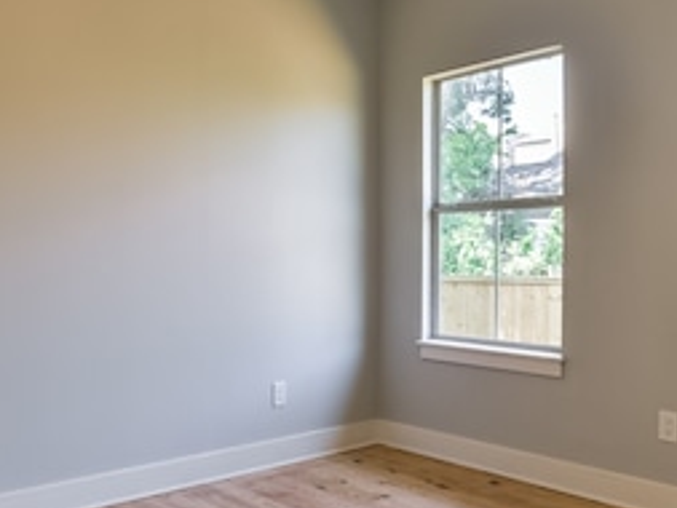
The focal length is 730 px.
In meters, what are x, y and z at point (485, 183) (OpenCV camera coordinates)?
(0.77, -0.38, 3.97)

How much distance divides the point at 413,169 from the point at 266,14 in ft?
3.91

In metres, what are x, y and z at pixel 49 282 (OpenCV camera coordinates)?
(-1.24, 0.12, 3.04)

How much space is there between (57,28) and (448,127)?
7.06 feet

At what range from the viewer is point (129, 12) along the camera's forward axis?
3302 millimetres

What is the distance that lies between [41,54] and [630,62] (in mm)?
2535

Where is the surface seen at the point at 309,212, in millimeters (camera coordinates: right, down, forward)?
(-176, -228, 4040)

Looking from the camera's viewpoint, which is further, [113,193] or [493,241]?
[493,241]

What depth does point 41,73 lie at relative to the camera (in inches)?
119

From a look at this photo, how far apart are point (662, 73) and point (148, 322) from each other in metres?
2.50

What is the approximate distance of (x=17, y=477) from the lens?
2.94 meters

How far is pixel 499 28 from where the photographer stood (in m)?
3.79

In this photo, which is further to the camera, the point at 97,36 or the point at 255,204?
the point at 255,204

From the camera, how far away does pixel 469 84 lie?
4077 millimetres

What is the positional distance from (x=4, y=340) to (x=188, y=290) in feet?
2.93

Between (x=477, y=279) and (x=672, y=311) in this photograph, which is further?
(x=477, y=279)

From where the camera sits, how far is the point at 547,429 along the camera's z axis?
140 inches

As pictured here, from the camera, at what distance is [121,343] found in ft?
10.7

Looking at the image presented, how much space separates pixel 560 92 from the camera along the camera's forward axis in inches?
141

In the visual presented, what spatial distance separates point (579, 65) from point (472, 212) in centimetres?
94

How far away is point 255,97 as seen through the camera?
3.79 m
